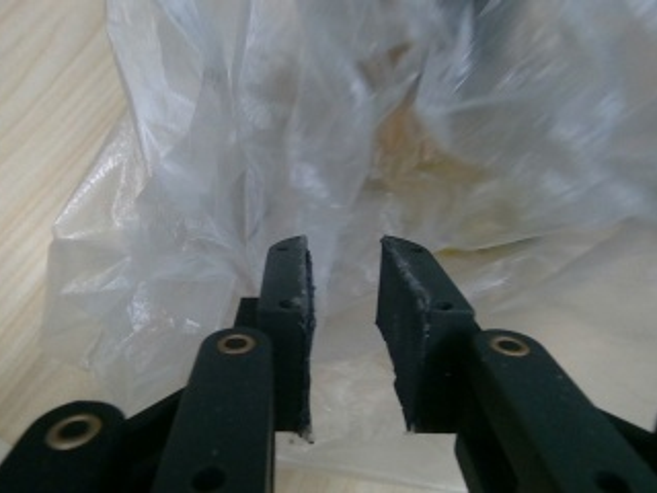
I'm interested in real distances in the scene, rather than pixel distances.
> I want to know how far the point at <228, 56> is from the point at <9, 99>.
12.0 cm.
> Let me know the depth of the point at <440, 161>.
17.7 cm.
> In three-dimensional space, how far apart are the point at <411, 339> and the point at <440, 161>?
11.3 cm.
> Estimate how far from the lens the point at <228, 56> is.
16.8 cm.
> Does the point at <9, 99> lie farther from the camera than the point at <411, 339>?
Yes.
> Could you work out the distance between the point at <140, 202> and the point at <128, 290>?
3.6 cm.
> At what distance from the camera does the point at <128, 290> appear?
16.6 cm.
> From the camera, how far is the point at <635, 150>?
17.8 cm.
